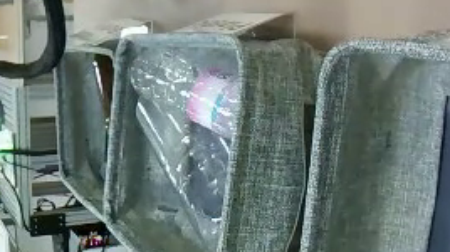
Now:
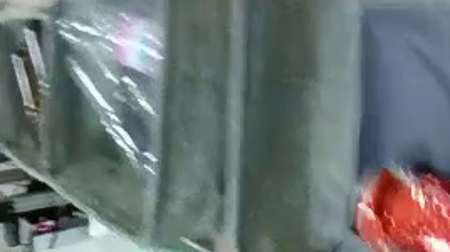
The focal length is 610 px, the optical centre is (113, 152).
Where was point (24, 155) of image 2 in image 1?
[83, 188]
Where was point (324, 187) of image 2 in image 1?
out of view
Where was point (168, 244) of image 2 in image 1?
out of view
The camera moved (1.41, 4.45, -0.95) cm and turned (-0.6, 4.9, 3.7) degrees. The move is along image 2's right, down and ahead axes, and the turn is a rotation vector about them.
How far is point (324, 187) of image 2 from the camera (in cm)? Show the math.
In image 1: out of view, so can't triangulate
Depth by eye ~ 42.2 cm
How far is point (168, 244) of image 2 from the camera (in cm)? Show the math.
In image 1: out of view, so can't triangulate
Depth by eye ~ 48.8 cm
